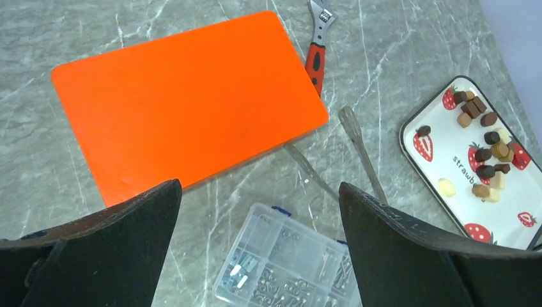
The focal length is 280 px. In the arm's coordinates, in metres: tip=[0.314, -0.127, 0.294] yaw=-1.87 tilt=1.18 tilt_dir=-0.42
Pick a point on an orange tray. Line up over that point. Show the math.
Orange tray: at (186, 102)
Where the gripper would land: (213, 216)
Gap right in the picture ≈ -0.051 m
Gap up in the picture ≈ 0.141 m
Picture right, in the arm's axes = (cos(yaw), sin(yaw)) = (cos(-1.87), sin(-1.87)) = (-0.295, -0.956)
Picture up, in the arm's axes = (-sin(yaw), cos(yaw)) = (0.956, -0.295)
Move = gap right × picture right + gap up × picture up = -0.051 × (-0.295, -0.956) + 0.141 × (0.956, -0.295) = (0.150, 0.007) m
Target = tip + move = (0.314, -0.127) + (0.150, 0.007) = (0.464, -0.120) m
Length of the move = √(0.150² + 0.007²) = 0.150 m
Already lined up (within 0.02 m)? 0.150 ≥ 0.02, so no
